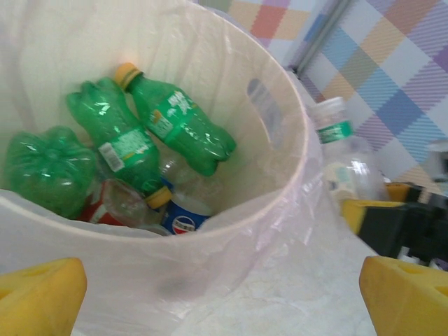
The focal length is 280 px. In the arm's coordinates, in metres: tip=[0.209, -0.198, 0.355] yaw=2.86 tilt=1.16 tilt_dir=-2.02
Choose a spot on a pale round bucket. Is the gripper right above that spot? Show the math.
Pale round bucket: pixel (231, 237)
Where the gripper would land: (175, 312)
Gap right in the picture ≈ 0.019 m
Gap up in the picture ≈ 0.032 m
Picture right, in the arm's axes = (cos(yaw), sin(yaw)) = (cos(2.86), sin(2.86)) = (-0.961, 0.278)
Picture up, in the arm's axes = (-sin(yaw), cos(yaw)) = (-0.278, -0.961)
Move = gap right × picture right + gap up × picture up = 0.019 × (-0.961, 0.278) + 0.032 × (-0.278, -0.961) = (-0.027, -0.025) m
Goal = tip + move = (0.209, -0.198) + (-0.027, -0.025) = (0.182, -0.223) m
Distance to move = √((-0.027)² + (-0.025)²) = 0.037 m
Lined up (within 0.02 m)? 0.037 ≥ 0.02, so no
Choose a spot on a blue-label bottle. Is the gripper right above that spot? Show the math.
Blue-label bottle: pixel (183, 218)
Where the gripper would land: (175, 312)
Gap right in the picture ≈ 0.031 m
Gap up in the picture ≈ 0.132 m
Picture right, in the arm's axes = (cos(yaw), sin(yaw)) = (cos(2.86), sin(2.86)) = (-0.961, 0.278)
Picture up, in the arm's axes = (-sin(yaw), cos(yaw)) = (-0.278, -0.961)
Move = gap right × picture right + gap up × picture up = 0.031 × (-0.961, 0.278) + 0.132 × (-0.278, -0.961) = (-0.066, -0.118) m
Goal = tip + move = (0.209, -0.198) + (-0.066, -0.118) = (0.143, -0.316) m
Distance to move = √((-0.066)² + (-0.118)²) = 0.135 m
Lined up (within 0.02 m)? 0.135 ≥ 0.02, so no
